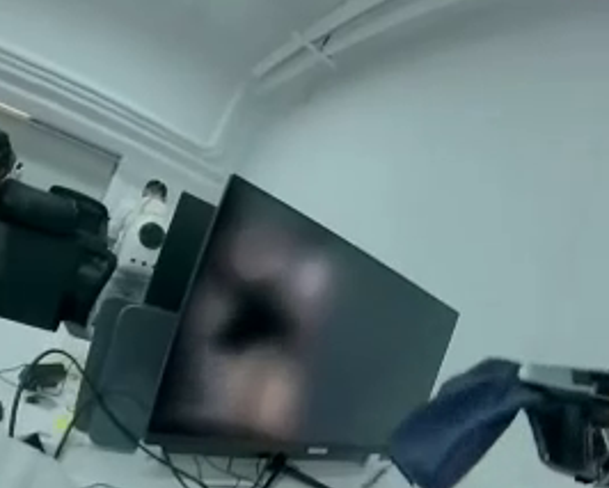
the surface at (605,326) depth from viewpoint	0.765 m.
d(the surface at (356,441), the surface at (262,294))	0.367 m.
the surface at (99,260) to the surface at (278,147) straight line	1.972 m.
the surface at (99,260) distance to camera	1.479 m.
the surface at (239,468) observed depth	0.555 m.
the surface at (278,147)-the surface at (262,294) closer to camera	The surface at (262,294).
more distant of the surface at (198,49) / the surface at (356,441)	The surface at (198,49).
